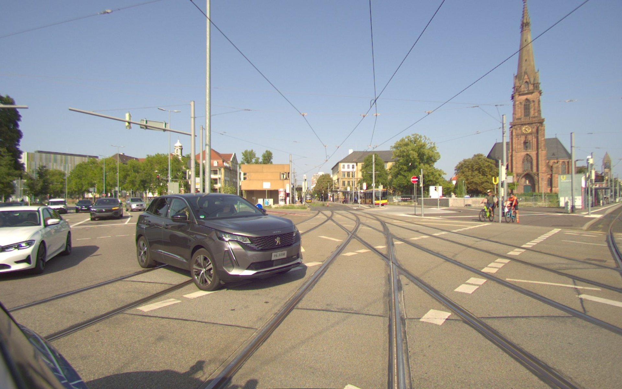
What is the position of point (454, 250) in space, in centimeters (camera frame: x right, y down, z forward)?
(415, 155, 906)

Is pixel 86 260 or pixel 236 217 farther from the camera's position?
pixel 86 260

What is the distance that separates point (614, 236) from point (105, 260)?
17.5 m

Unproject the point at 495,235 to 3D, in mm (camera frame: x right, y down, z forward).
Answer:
(7476, 1612, 12772)

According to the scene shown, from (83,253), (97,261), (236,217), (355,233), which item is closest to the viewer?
(236,217)

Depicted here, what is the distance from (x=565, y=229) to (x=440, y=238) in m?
7.32

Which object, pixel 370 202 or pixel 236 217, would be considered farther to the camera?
pixel 370 202

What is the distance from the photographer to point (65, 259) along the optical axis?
8859 millimetres

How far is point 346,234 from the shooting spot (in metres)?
13.7

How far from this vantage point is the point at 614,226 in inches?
680

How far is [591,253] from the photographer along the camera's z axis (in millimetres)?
8445

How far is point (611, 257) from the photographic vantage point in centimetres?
780

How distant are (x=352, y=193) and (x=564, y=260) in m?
57.2

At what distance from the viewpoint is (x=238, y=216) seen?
20.3ft

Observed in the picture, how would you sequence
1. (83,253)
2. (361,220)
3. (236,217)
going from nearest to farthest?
(236,217), (83,253), (361,220)

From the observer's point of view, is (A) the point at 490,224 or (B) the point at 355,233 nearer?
(B) the point at 355,233

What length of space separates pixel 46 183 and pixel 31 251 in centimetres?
5408

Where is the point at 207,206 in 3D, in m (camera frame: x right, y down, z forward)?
(-2.21, 0.29, 7.22)

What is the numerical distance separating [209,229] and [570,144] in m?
36.2

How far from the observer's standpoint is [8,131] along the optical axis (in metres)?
44.9

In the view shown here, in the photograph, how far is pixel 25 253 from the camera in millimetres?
6693

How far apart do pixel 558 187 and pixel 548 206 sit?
433 inches

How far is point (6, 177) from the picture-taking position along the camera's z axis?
2949 centimetres
